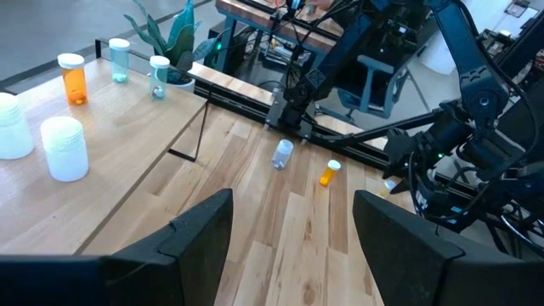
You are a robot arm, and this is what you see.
Out of the yellow-pill bottle at (70,60) and the white bottle at (61,128), the one further from the camera is the yellow-pill bottle.
The vector from the yellow-pill bottle at (70,60) to the white bottle at (61,128) has a length of 13.2 cm.
